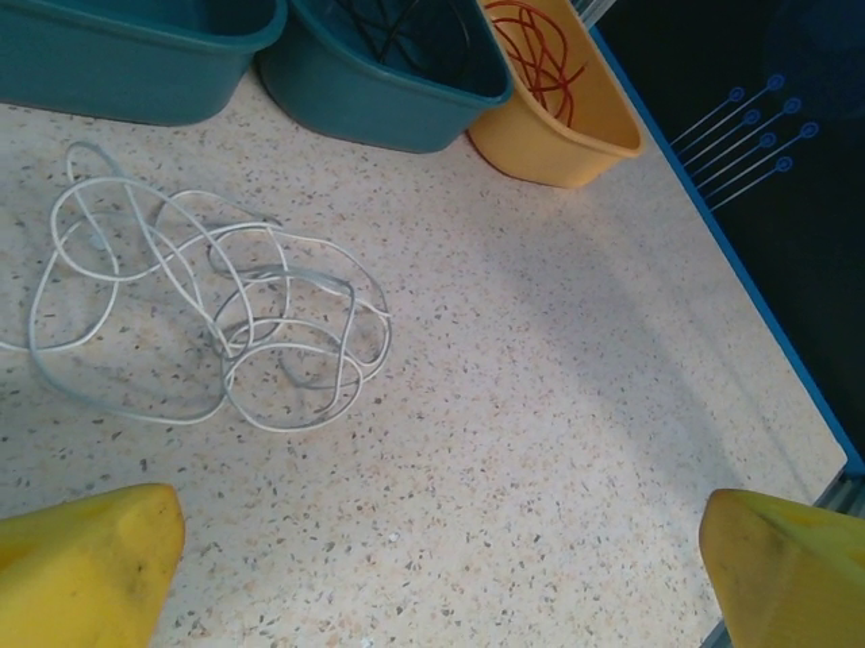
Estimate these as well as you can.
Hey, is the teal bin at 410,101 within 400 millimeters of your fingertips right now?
Yes
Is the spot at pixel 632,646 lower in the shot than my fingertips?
Yes.
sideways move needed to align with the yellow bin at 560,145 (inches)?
That's 3.4 inches to the right.
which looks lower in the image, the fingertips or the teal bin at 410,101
In the image, the fingertips appear lower than the teal bin at 410,101.
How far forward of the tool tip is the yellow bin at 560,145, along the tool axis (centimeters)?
Roughly 33.2 centimeters ahead of the tips.
